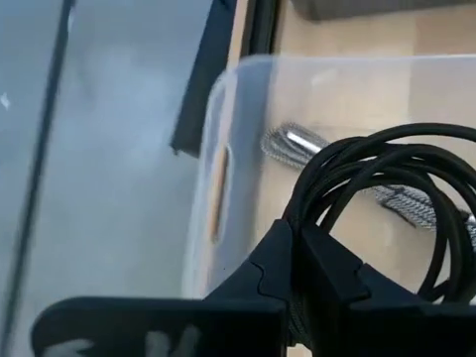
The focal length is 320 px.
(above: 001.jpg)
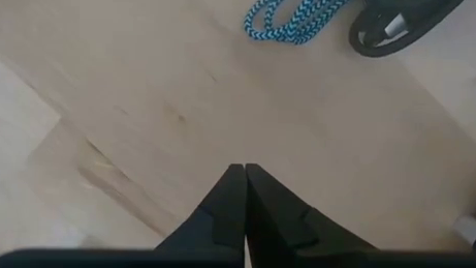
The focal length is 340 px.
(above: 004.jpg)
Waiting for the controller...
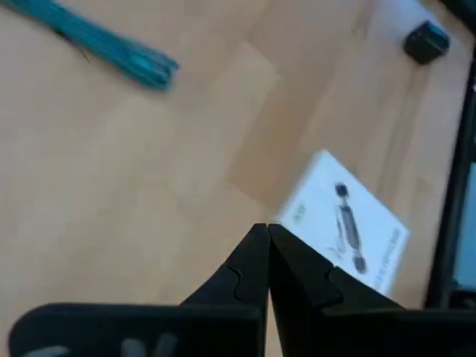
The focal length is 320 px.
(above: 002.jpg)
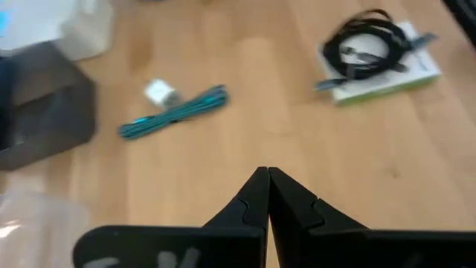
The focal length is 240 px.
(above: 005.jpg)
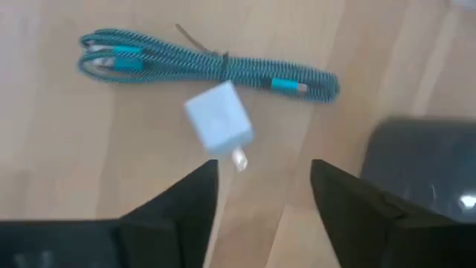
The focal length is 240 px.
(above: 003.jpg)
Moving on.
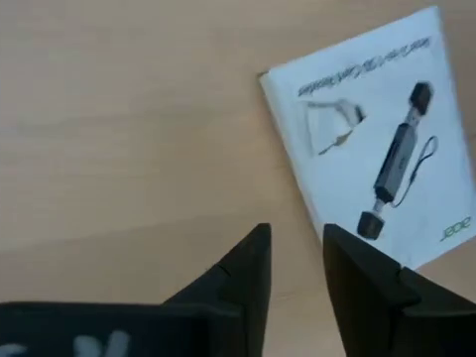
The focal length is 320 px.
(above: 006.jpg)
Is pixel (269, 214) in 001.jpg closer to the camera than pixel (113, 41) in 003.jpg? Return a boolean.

false

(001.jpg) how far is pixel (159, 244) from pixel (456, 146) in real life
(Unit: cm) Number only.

105.8

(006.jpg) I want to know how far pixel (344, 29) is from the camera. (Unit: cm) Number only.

14.9

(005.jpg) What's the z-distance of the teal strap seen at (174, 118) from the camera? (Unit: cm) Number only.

33.9

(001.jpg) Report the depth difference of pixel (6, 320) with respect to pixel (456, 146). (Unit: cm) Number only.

112.2

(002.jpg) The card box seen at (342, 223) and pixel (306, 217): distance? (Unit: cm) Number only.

3.8

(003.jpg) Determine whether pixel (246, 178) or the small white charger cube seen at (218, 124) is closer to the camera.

small white charger cube seen at (218, 124)

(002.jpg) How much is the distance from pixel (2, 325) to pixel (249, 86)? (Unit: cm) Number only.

24.9

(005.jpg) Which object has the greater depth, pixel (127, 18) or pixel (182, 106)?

pixel (127, 18)

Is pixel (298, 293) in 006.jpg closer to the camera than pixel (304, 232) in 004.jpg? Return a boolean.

false

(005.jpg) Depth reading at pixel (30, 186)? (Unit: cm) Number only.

36.6

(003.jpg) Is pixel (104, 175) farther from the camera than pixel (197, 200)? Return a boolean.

true

